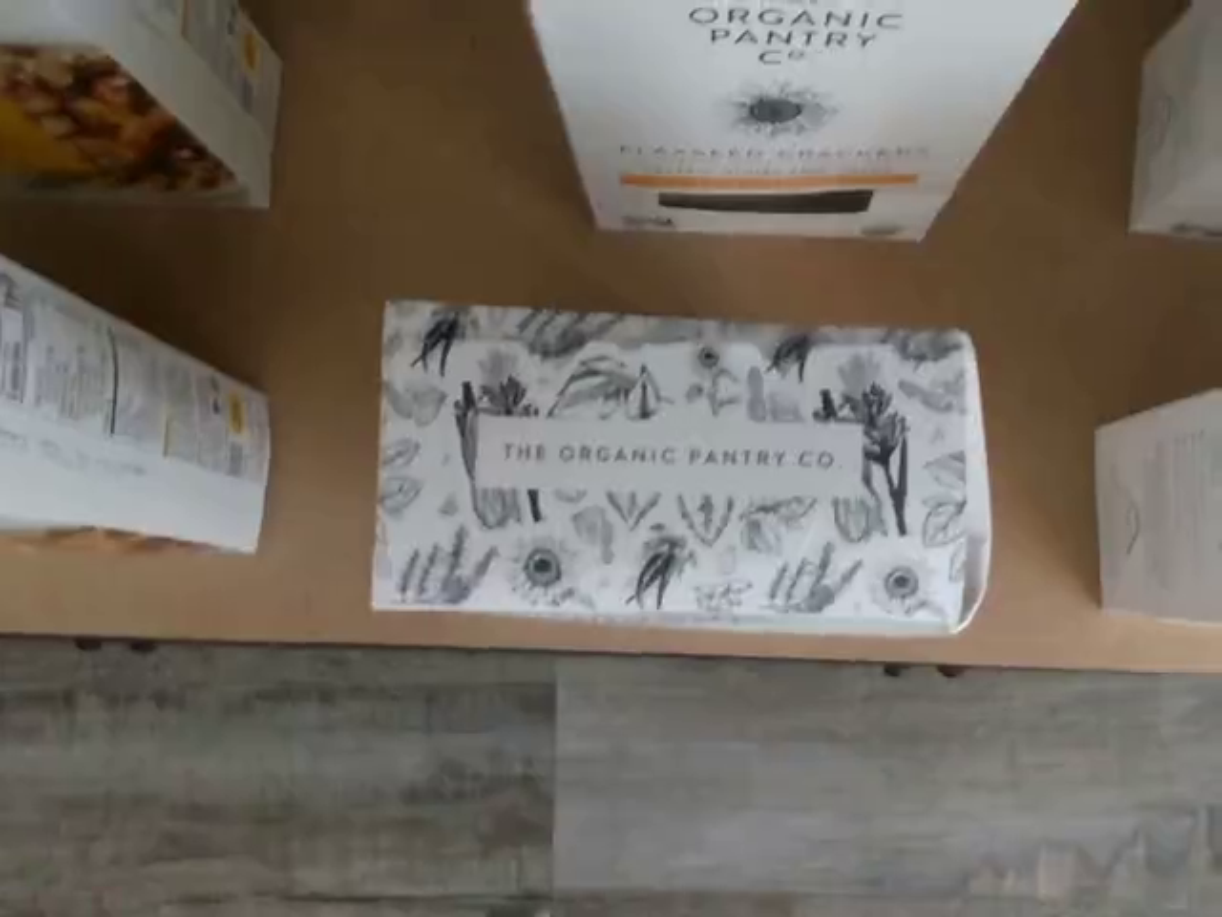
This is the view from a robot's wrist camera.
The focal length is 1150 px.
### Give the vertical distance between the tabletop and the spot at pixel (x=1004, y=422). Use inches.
0.0 inches

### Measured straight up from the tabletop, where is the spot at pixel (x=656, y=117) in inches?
4.3 inches

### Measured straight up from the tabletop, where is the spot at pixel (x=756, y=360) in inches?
7.5 inches

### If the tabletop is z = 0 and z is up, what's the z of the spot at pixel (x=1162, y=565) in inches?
2.2 inches

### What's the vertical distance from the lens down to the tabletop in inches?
16.2 inches

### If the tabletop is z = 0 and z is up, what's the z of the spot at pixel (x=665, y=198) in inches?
1.7 inches

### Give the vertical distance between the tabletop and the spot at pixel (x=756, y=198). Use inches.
1.8 inches

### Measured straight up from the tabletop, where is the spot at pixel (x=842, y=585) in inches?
7.2 inches

